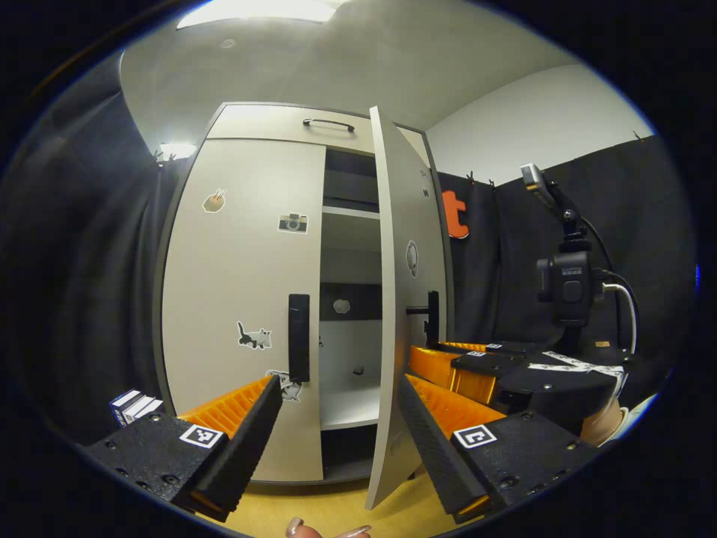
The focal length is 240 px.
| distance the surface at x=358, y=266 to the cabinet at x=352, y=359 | 323 mm |
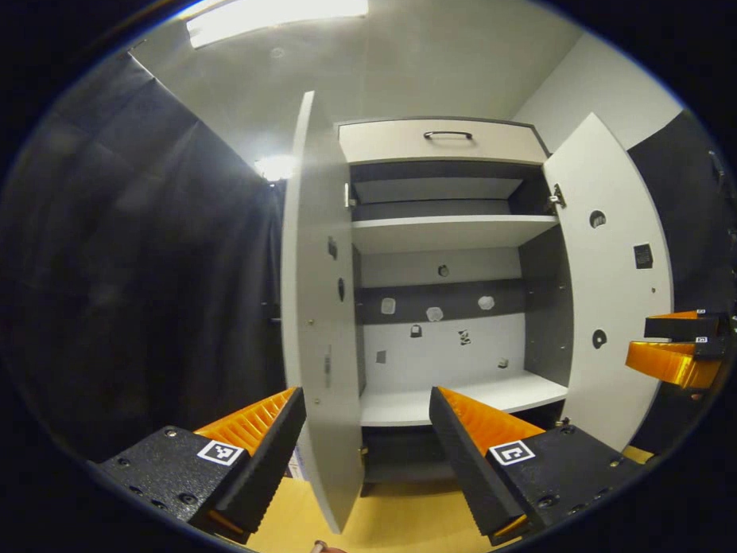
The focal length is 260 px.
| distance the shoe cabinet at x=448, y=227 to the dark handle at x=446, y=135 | 253 mm |
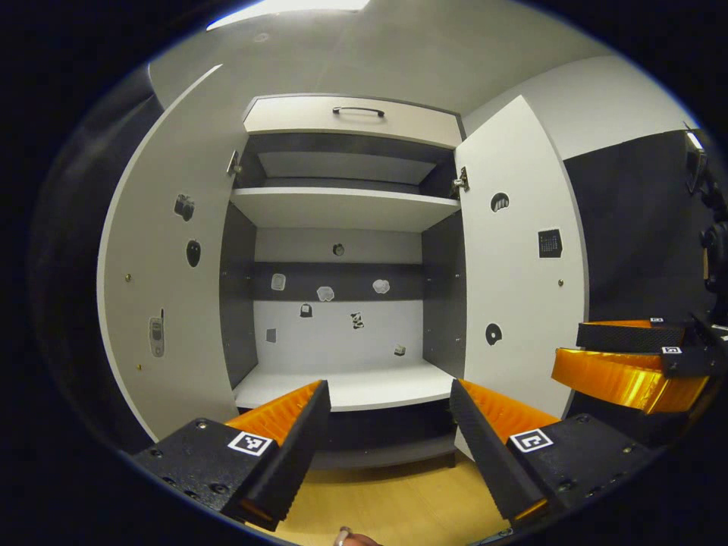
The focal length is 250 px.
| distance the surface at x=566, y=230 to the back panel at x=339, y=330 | 630 mm |
